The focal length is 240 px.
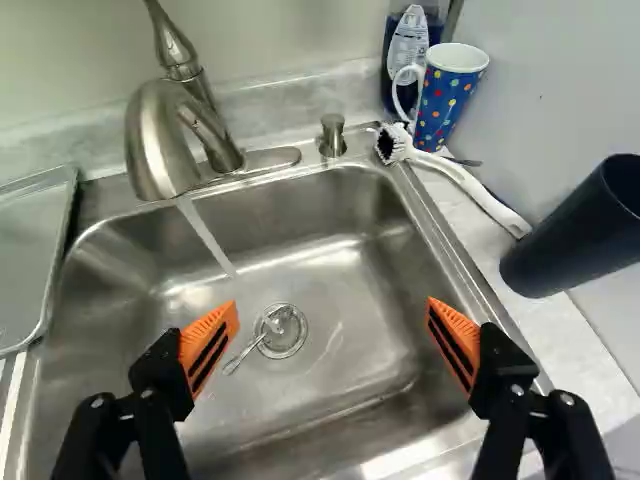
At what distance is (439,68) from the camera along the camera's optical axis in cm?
32.9

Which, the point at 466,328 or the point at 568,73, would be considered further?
the point at 568,73

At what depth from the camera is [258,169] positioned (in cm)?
42.7

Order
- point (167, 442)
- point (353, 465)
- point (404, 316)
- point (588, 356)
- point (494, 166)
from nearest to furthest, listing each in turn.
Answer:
point (167, 442) < point (353, 465) < point (588, 356) < point (494, 166) < point (404, 316)

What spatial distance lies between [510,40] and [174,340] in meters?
0.491

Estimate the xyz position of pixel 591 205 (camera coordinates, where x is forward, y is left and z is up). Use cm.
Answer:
(20.0, -22.7, 3.8)

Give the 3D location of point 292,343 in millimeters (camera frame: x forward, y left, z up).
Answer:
(494, 76, -195)

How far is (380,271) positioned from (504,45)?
41.2 centimetres

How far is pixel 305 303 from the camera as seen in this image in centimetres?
52.7

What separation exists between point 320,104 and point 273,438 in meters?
0.617

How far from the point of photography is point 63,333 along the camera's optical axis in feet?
1.018

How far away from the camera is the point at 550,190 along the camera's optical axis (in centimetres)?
30.6

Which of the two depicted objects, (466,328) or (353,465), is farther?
(353,465)

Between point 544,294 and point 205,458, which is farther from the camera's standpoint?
point 205,458

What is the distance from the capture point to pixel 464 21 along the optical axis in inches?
14.29

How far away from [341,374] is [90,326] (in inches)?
16.48

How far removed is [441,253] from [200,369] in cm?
32.6

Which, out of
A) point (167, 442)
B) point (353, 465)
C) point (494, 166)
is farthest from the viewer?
point (494, 166)

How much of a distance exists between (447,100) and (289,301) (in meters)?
0.467

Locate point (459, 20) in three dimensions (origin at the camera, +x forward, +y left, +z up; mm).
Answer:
(371, -209, 368)

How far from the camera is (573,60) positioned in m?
0.245

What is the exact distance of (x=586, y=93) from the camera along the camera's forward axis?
0.242 m

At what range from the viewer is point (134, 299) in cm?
44.9
